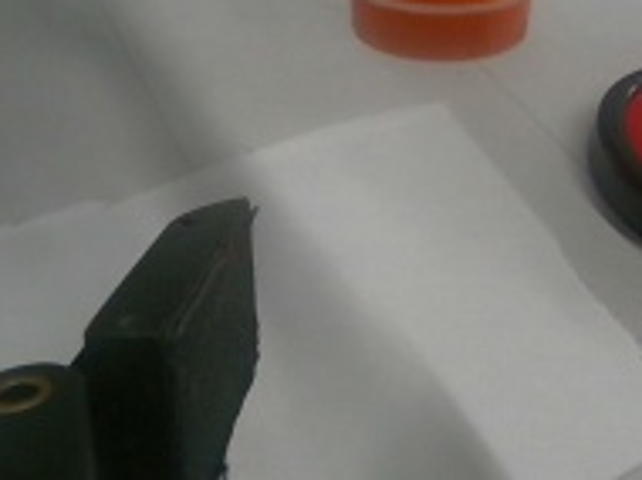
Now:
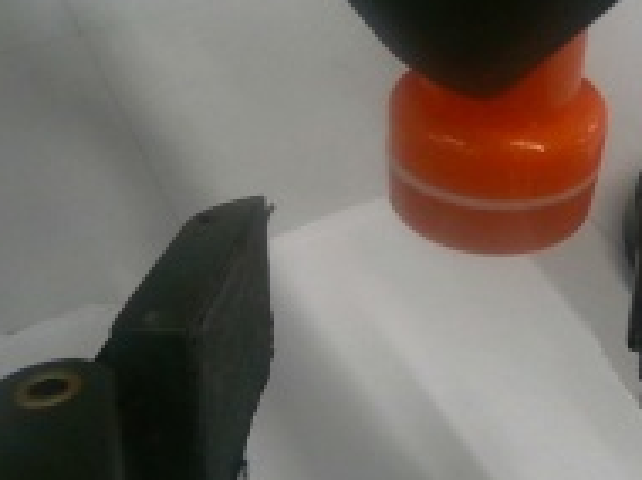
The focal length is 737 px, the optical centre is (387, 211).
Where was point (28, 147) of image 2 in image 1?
[35, 70]
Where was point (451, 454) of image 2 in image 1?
[417, 332]
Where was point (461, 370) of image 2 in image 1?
[429, 264]
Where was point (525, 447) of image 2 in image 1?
[485, 329]
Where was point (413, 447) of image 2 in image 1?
[383, 326]
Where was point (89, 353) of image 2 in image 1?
[89, 242]
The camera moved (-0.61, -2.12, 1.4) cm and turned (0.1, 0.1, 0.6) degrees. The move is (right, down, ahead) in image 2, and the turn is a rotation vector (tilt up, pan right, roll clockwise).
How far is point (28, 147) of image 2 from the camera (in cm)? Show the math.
In image 1: (35, 70)
Lens distortion: small
Corrected for the turn = (35, 70) rotated by (-0.1, -0.1, -0.6) degrees = (32, 75)
Disparity in y = 75 - 147 = -72 px
Pixels from centre = 75 - 211 = -136 px
Depth = (focal length * move down - pixels from centre * move ahead) / disparity = (737 * (-2.12) - (-136) * 1.4) / (-72) = (-1562.44 - (-190.4)) / (-72) = -1372.04 / (-72) = 19.1 cm
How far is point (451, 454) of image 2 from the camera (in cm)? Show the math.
In image 1: (417, 332)
Lens distortion: small
Corrected for the turn = (417, 332) rotated by (-0.1, -0.1, -0.6) degrees = (417, 333)
Disparity in y = 333 - 454 = -121 px
Pixels from centre = 333 - 211 = 122 px
Depth = (focal length * move down - pixels from centre * move ahead) / disparity = (737 * (-2.12) - 122 * 1.4) / (-121) = (-1562.44 - 170.8) / (-121) = -1733.24 / (-121) = 14.3 cm
